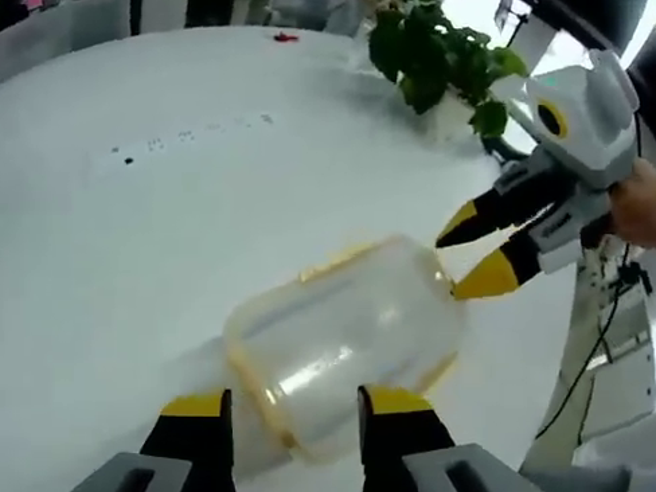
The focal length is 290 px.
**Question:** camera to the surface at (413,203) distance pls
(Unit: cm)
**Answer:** Maybe 39.3 cm.

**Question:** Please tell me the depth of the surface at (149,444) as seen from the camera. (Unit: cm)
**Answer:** Around 5.6 cm.

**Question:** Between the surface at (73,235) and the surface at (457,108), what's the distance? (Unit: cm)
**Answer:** About 63.5 cm apart.

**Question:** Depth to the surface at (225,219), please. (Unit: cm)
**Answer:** Its depth is about 27.0 cm.

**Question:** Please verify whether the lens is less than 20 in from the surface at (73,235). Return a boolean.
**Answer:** true

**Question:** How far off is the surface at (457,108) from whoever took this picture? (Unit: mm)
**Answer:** It's roughly 476 mm from the lens.

